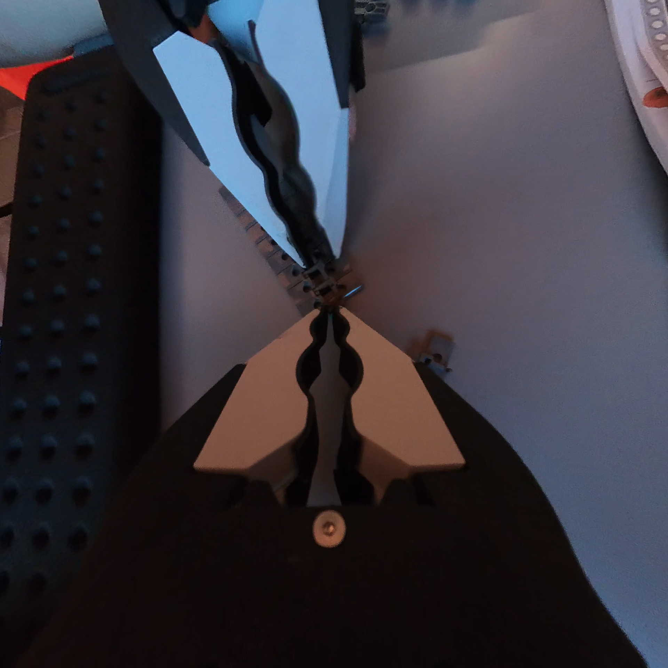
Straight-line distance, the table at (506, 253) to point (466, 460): 12.3 cm.
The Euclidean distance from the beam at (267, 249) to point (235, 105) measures 7.0 cm.
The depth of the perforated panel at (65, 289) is 16.5 cm.
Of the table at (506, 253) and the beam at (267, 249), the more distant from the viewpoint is the beam.
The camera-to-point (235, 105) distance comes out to 11.5 cm.
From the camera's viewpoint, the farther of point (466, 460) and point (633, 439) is point (633, 439).
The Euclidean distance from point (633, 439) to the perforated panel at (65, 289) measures 30.4 cm.
